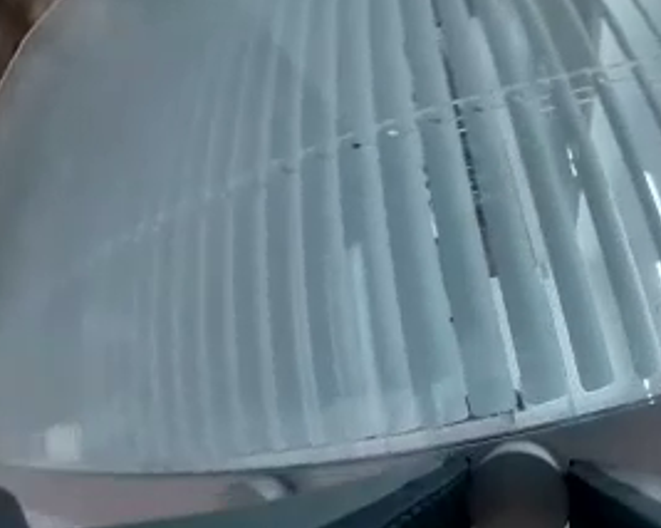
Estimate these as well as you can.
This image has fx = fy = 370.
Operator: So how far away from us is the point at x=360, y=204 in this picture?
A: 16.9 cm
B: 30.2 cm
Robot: A
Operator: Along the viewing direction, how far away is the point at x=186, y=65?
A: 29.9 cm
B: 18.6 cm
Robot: A
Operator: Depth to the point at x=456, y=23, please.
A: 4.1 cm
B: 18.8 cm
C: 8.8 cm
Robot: B
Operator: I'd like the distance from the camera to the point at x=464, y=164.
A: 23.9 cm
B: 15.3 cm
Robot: B
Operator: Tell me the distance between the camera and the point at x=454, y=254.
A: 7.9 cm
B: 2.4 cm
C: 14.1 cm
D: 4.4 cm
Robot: C
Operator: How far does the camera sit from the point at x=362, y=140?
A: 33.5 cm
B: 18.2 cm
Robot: B
